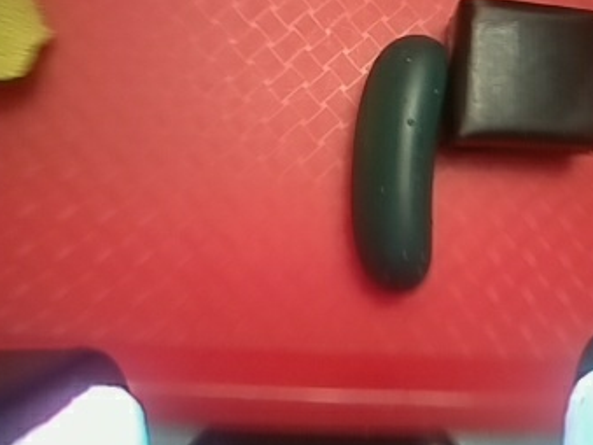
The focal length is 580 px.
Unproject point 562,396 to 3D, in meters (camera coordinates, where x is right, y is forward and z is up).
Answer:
(0.076, 0.163, -0.051)

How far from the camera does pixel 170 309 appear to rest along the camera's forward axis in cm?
17.4

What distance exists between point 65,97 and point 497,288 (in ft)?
0.47

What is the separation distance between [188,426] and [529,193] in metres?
0.12

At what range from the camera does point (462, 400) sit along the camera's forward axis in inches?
6.29

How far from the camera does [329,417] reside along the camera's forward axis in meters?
0.16

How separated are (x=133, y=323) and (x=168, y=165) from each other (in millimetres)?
47

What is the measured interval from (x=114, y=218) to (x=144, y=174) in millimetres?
15

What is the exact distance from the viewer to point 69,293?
0.570 ft

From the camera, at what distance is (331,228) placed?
0.573ft

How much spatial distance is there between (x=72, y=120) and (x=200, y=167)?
0.04m

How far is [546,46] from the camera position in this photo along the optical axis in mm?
151

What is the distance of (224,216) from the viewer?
17.4cm

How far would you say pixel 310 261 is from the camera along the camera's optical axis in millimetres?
175

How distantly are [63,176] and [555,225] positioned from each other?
15.0 centimetres

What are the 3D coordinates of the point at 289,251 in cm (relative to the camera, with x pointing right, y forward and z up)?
(-0.2, 17.4, -0.9)

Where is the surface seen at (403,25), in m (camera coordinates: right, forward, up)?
(0.033, 0.175, 0.061)

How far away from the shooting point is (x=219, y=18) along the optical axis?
17.4cm
